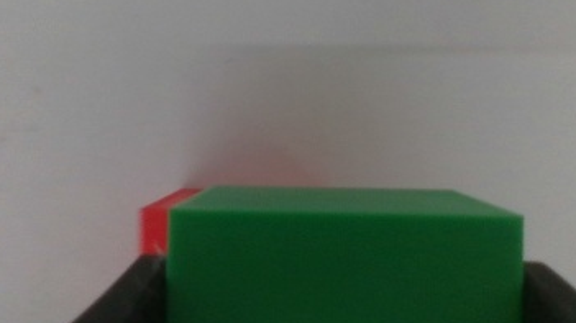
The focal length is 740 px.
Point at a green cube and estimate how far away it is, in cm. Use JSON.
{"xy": [345, 289], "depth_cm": 11.2}
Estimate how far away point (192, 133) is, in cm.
24.2
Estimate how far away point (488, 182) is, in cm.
23.8
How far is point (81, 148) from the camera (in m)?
0.243
